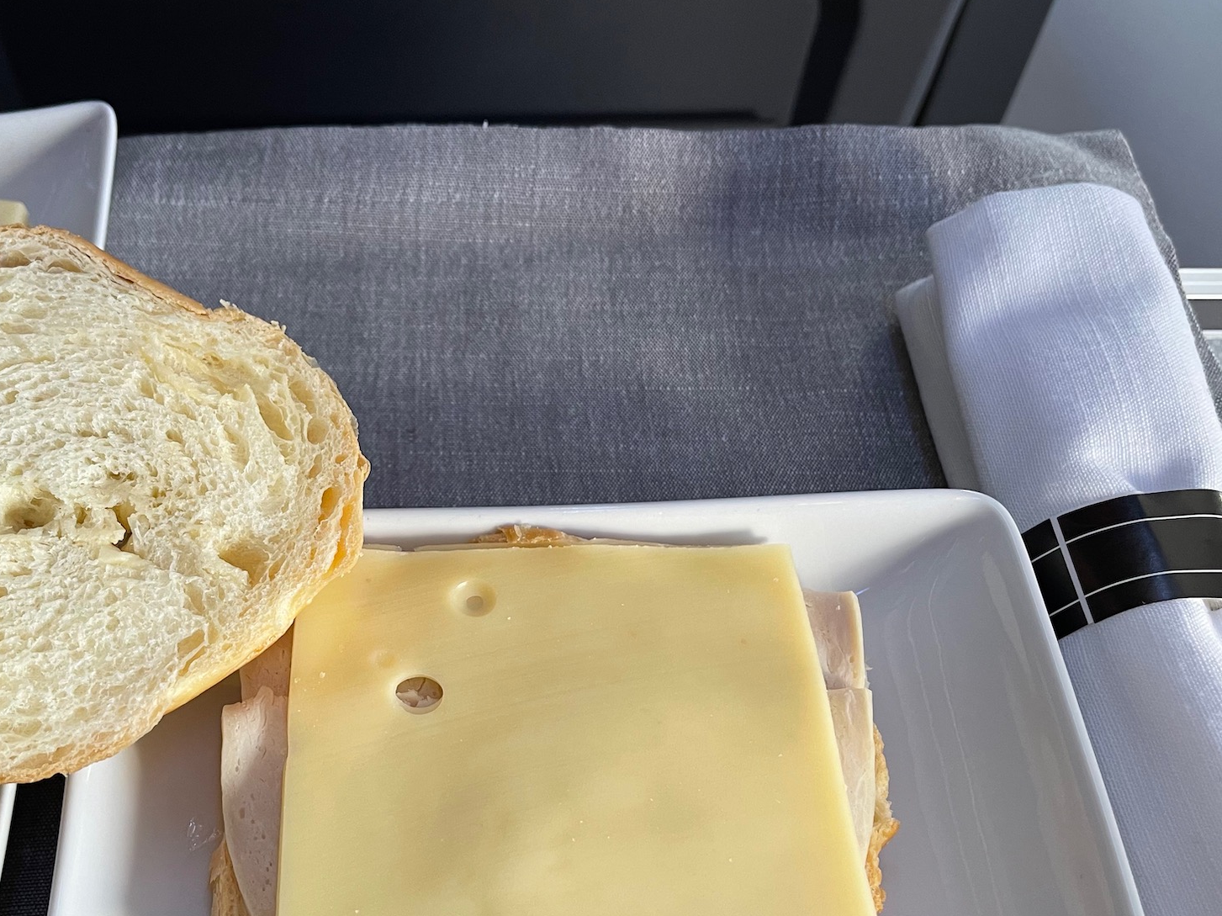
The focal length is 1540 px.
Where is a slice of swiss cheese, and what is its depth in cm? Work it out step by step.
Pixel: (566, 789)
Endpoints: (288, 779), (843, 799)
Size in pixels = sqrt((843 - 288)**2 + (799 - 779)**2) = 555 px
Physical size ~ 9.0 cm
Depth = focal length * physical size / size in pixels = 1540 * 9.0 / 555 = 25.0 cm
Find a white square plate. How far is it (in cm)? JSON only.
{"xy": [953, 860], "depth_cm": 26.8}
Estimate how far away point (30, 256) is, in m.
0.281
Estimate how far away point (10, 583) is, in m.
0.258
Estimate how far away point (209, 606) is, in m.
0.263
